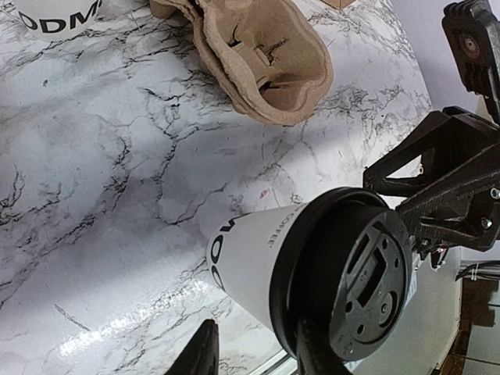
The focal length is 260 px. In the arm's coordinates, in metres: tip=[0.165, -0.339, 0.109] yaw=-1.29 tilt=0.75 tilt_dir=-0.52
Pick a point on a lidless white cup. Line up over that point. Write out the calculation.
Lidless white cup: pixel (52, 19)
Spot straight below the gripper: (179, 275)
Gap right in the picture ~ -0.102 m
Gap up in the picture ~ 0.163 m
Picture right, in the arm's axes = (cos(yaw), sin(yaw)) = (cos(-1.29), sin(-1.29)) = (0.277, -0.961)
Picture up, in the arm's axes = (-sin(yaw), cos(yaw)) = (0.961, 0.277)
Move = gap right * picture right + gap up * picture up = -0.102 * (0.277, -0.961) + 0.163 * (0.961, 0.277) = (0.128, 0.143) m
Target = tip + move = (0.165, -0.339) + (0.128, 0.143) = (0.293, -0.196) m
Length of the move = sqrt(0.128**2 + 0.143**2) = 0.192 m
Lined up to begin with (within 0.02 m)? 0.192 >= 0.02, so no
